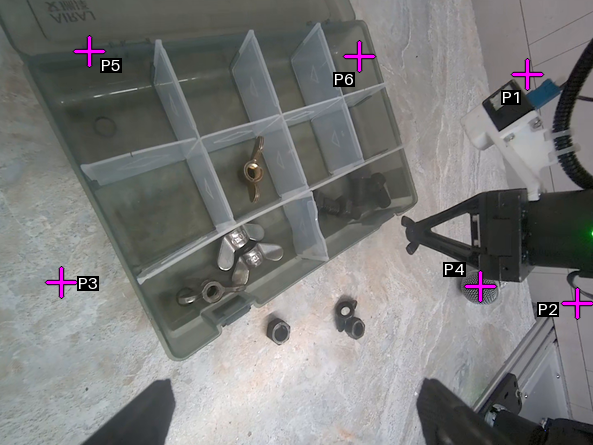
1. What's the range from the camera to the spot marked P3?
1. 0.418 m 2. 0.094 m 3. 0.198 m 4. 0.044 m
3
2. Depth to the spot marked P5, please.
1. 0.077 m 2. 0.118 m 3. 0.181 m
3
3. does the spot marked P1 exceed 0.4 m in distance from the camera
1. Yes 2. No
1
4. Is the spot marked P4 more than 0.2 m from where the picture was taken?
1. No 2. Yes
2
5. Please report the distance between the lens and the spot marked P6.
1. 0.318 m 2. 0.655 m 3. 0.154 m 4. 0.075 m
1
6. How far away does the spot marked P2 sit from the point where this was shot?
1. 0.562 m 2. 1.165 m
1
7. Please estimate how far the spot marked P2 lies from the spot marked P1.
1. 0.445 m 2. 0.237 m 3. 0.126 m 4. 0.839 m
1
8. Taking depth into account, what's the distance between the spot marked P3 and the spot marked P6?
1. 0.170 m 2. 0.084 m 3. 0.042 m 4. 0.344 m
4
